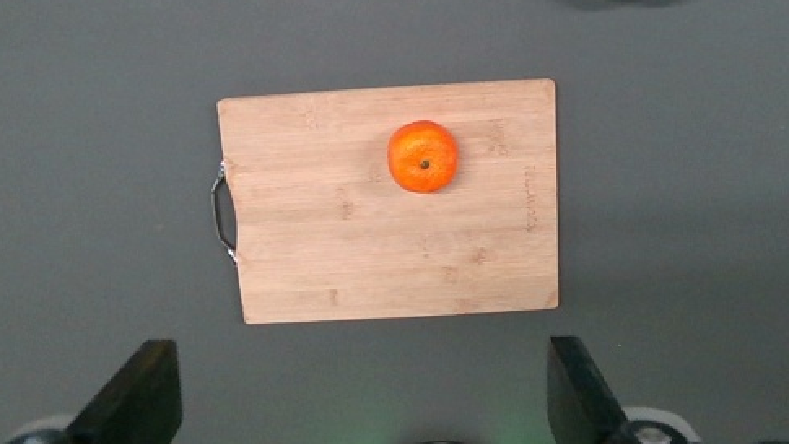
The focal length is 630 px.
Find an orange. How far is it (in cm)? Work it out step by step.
Location: (423, 148)
Edge pixels: (422, 121), (422, 192)
Size in pixels = 192 - 121 = 71 px
True size ≈ 6.6 cm
Depth = focal length * true size / size in pixels = 630 * 6.6 / 71 = 58.6 cm
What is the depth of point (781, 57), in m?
0.614
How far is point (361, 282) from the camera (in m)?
0.653
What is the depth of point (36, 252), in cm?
65.9
